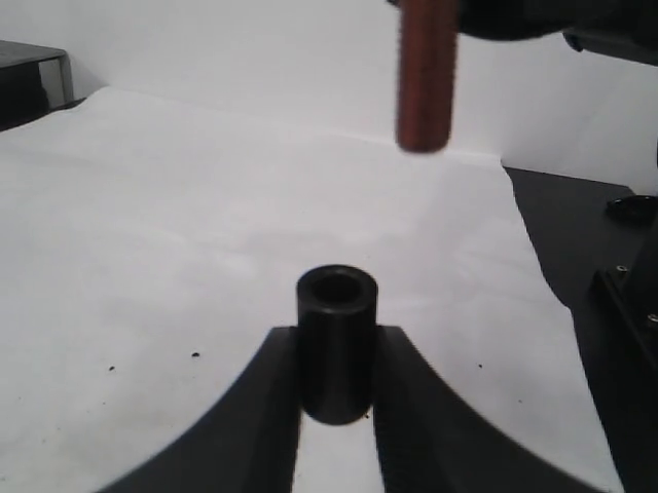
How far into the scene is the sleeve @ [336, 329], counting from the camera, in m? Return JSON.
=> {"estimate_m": 0.104}
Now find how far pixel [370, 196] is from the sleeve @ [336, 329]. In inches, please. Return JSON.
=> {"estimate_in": 16.6}
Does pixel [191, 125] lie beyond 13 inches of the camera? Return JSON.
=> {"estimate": true}
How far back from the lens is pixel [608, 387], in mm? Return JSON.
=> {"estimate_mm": 315}
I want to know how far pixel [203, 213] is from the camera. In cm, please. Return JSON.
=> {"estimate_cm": 44.7}
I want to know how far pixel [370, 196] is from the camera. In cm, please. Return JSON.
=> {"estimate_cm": 52.1}
